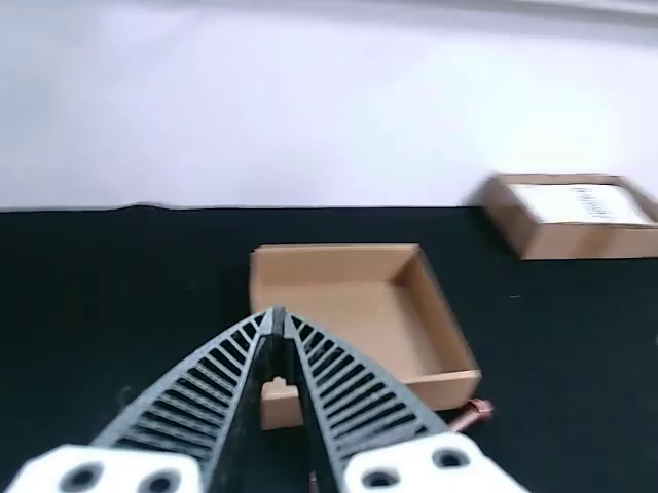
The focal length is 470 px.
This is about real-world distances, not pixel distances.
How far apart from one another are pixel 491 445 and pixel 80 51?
1.401 feet

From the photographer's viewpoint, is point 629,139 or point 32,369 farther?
point 629,139

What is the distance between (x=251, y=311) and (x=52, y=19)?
0.905ft

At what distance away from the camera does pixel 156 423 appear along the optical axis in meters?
0.08

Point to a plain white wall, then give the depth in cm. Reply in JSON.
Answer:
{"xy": [308, 92], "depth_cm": 42.6}

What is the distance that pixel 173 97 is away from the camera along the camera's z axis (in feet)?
1.32

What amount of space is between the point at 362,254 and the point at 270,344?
0.31m

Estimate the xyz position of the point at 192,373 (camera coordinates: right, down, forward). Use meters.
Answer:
(-0.026, 0.027, 0.095)

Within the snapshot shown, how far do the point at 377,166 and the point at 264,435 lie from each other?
29.5cm

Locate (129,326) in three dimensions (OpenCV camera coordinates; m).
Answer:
(-0.152, 0.070, 0.376)

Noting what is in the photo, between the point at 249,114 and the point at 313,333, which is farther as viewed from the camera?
the point at 249,114

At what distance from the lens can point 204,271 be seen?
0.44m

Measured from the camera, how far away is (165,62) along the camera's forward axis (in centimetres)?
38.5

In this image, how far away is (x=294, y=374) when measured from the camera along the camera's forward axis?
11.0cm

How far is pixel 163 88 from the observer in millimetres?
398

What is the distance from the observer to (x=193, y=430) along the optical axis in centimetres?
8.2

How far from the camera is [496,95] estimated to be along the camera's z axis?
0.47m

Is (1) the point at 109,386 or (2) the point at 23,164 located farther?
(2) the point at 23,164
